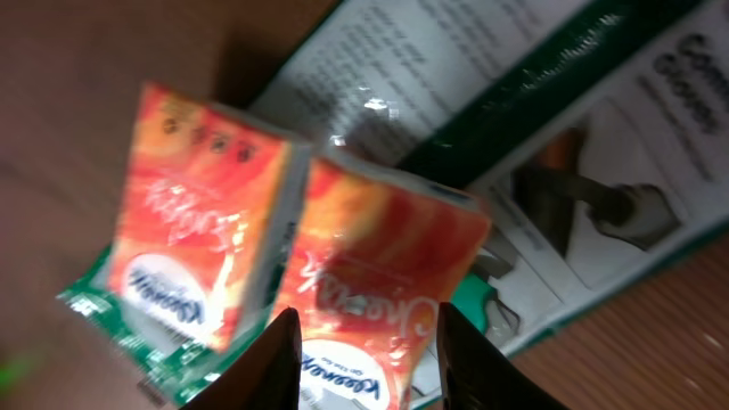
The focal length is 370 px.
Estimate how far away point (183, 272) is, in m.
0.116
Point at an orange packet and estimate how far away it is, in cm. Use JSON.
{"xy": [213, 174], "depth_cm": 10.7}
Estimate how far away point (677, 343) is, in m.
0.130
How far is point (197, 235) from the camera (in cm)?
11.2
